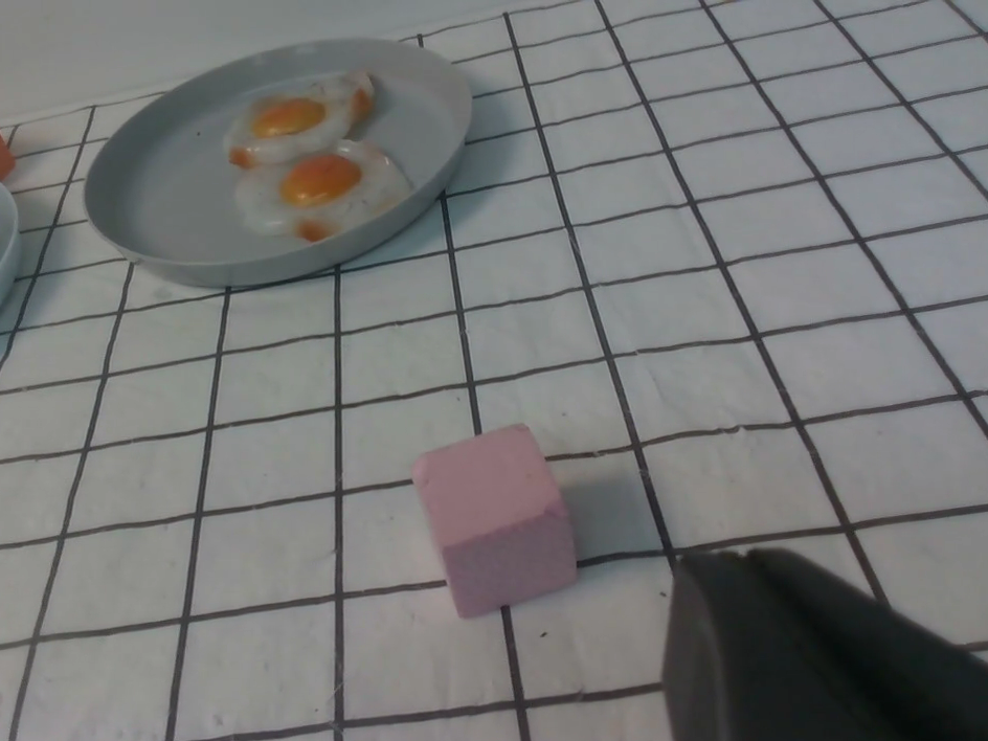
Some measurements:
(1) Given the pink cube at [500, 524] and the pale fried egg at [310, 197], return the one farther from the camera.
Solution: the pale fried egg
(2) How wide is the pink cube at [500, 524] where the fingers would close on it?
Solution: 3.5 cm
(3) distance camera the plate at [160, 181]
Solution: 47.4 cm
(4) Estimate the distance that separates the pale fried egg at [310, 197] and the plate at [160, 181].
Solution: 9.2 cm
